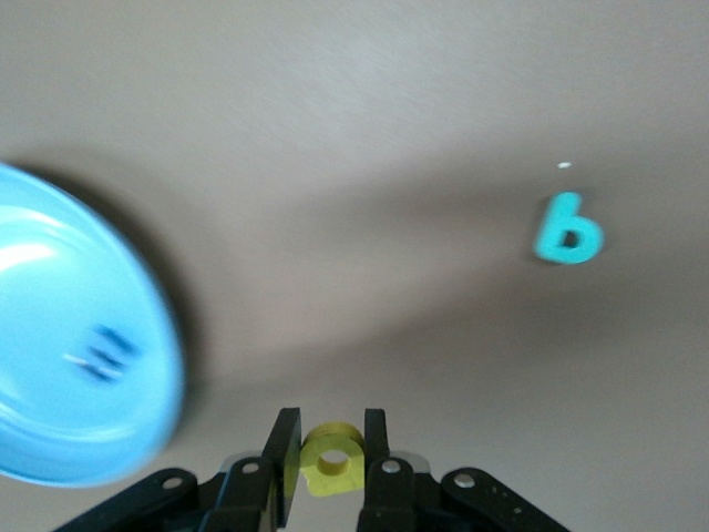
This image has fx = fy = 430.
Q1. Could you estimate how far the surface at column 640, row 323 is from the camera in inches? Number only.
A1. 8.3

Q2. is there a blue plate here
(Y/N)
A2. Y

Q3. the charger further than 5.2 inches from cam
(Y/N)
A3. not in the image

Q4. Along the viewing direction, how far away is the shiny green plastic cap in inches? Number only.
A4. no shiny green plastic cap in this image

